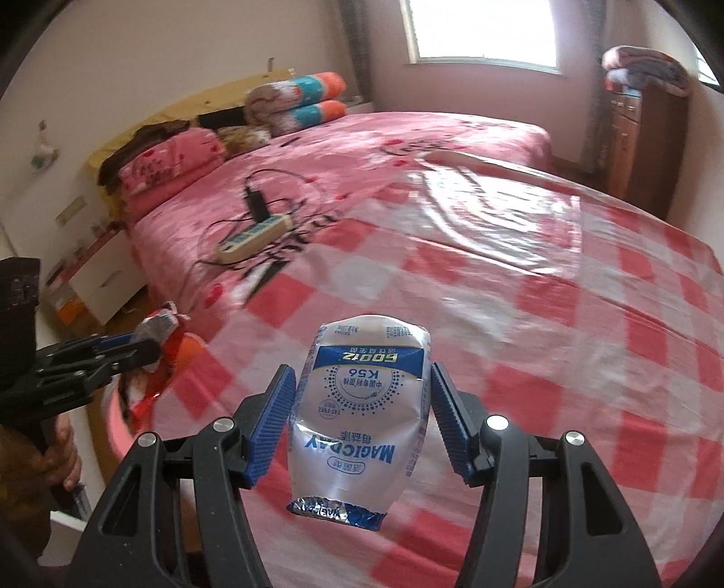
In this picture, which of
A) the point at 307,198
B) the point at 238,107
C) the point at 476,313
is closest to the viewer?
the point at 476,313

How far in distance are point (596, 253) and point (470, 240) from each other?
0.501ft

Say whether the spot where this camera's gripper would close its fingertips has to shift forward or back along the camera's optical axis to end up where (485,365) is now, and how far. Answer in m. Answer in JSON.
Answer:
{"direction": "forward", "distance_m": 0.048}

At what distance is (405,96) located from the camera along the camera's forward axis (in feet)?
7.39

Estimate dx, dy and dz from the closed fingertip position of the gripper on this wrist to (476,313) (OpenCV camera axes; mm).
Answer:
(87, -25, 80)

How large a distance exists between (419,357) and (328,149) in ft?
3.58

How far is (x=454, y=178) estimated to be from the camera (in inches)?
14.73

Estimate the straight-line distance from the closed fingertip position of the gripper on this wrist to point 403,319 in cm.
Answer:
9.6

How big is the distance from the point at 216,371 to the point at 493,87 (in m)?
2.74

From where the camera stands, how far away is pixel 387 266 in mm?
264

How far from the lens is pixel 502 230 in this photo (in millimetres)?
274

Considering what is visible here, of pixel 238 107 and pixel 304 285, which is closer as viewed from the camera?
pixel 304 285

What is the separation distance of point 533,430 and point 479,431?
106mm

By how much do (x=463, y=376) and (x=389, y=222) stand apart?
0.20 meters

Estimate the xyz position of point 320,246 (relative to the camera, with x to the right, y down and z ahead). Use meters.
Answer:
(-0.050, -0.059, 0.304)

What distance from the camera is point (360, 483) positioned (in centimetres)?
8.1

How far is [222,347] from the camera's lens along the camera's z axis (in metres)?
0.23

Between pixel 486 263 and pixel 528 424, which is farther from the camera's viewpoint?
pixel 486 263

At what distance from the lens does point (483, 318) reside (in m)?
0.20

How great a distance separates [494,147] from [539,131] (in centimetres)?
67.8

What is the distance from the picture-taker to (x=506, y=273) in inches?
9.10

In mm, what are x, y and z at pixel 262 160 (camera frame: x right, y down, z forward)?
(-481, -652, 1132)

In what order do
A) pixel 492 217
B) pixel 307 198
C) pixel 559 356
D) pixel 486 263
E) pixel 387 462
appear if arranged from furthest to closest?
pixel 307 198, pixel 492 217, pixel 486 263, pixel 559 356, pixel 387 462

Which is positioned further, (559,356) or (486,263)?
(486,263)

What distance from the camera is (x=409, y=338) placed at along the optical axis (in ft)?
0.39

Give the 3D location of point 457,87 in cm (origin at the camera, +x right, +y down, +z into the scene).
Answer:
(85.2, -194.8, 191.5)

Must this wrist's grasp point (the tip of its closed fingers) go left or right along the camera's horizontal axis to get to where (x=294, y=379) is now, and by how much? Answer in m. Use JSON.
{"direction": "left", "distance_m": 0.032}
